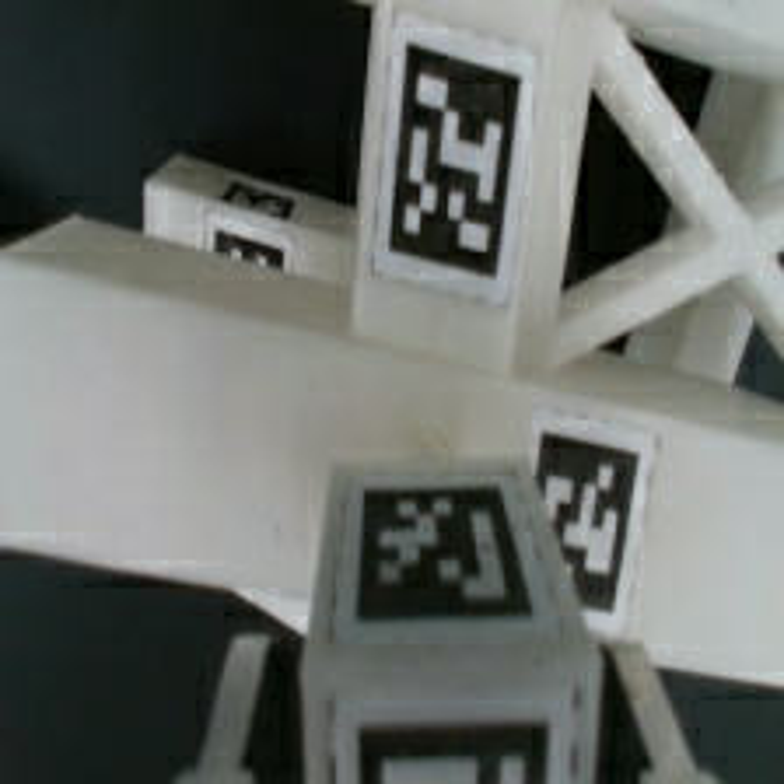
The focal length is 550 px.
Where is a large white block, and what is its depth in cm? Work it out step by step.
Location: (446, 642)
Endpoints: (313, 623), (582, 623)
Apparent size = 582 - 313 = 269 px
Physical size: about 3.0 cm
Distance from the camera = focal length * physical size / apparent size = 550 * 3.0 / 269 = 6.1 cm
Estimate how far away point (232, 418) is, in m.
0.097
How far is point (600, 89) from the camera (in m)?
0.111
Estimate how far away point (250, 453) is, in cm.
9.9
